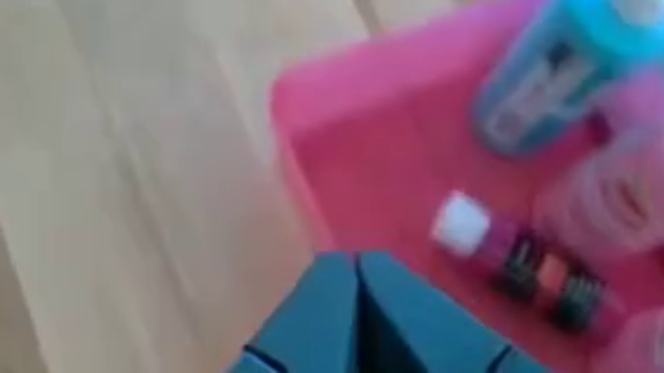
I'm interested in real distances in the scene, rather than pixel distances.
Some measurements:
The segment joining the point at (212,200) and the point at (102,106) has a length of 79 millimeters.
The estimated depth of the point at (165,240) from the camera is 387 millimeters.
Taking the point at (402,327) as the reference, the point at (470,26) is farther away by 309 millimeters.
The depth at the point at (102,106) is 401 millimeters.
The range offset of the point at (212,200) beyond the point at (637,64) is 92 millimeters.
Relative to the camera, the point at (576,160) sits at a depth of 433 millimeters.
